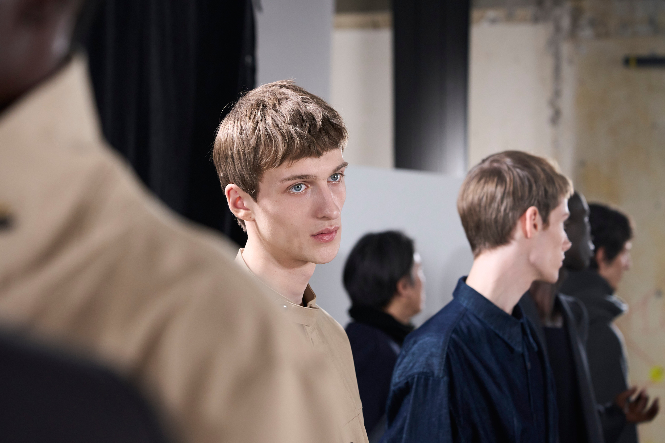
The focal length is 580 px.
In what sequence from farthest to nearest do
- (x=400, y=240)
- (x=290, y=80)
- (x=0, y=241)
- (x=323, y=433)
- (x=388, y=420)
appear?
(x=400, y=240), (x=388, y=420), (x=290, y=80), (x=323, y=433), (x=0, y=241)

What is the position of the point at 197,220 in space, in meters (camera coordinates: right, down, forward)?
(-0.48, 0.00, 2.07)

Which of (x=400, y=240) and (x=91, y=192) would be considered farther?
(x=400, y=240)

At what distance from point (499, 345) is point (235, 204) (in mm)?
744

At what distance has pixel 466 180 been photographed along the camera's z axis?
1.50 metres

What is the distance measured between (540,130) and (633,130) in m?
0.65

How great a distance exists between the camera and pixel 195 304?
0.29 metres

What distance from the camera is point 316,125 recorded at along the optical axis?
100 centimetres

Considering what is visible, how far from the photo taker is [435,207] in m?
2.29

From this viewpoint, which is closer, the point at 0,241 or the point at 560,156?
the point at 0,241

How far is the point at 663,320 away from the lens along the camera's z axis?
4.13m

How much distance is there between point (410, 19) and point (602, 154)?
5.78 feet

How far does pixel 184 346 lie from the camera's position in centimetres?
28

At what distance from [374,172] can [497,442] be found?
118 centimetres

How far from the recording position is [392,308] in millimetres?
2105

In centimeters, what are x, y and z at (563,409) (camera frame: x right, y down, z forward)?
(69, 56, 173)

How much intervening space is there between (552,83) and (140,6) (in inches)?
130

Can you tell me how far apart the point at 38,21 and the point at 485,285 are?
1.26 m

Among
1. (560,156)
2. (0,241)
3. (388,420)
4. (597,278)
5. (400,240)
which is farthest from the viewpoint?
(560,156)

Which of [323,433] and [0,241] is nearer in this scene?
[0,241]

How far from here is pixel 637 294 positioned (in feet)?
13.6

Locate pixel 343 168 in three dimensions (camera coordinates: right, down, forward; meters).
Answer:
(0.02, -0.10, 1.06)

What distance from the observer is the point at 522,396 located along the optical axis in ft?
4.47
